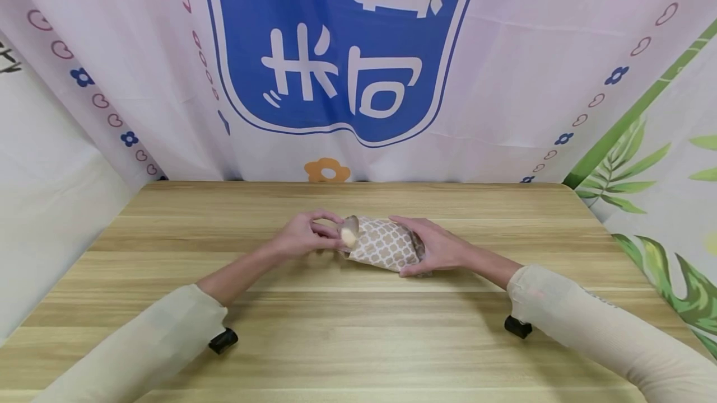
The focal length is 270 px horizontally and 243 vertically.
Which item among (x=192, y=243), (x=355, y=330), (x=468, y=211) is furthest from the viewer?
(x=468, y=211)

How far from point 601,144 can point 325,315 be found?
72.7cm

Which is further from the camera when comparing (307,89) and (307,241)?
(307,89)

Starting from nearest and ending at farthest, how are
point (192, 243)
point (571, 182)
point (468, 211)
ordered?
point (192, 243)
point (468, 211)
point (571, 182)

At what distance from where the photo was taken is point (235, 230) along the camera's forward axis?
0.53 meters

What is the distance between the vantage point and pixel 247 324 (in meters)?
0.40

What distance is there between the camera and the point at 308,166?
602mm

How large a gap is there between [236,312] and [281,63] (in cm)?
43.1

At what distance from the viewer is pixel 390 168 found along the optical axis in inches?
24.79

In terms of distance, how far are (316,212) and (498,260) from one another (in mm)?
291

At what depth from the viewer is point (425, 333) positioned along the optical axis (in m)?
0.40

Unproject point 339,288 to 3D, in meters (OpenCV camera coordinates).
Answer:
(-0.045, 0.159, 0.443)

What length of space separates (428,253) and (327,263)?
7.00 inches

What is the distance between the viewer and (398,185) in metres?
0.65

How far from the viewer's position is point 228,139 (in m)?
0.56

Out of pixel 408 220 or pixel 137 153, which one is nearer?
pixel 408 220

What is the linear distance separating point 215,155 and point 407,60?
1.468 feet

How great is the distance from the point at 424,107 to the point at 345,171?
0.750 feet

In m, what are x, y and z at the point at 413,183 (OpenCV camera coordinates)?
(0.112, -0.051, 0.650)

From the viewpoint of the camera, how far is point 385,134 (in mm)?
532

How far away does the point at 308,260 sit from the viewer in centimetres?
48.1

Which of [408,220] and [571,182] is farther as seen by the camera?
[571,182]

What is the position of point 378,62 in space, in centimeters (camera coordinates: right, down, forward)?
(1.6, -23.3, 40.5)
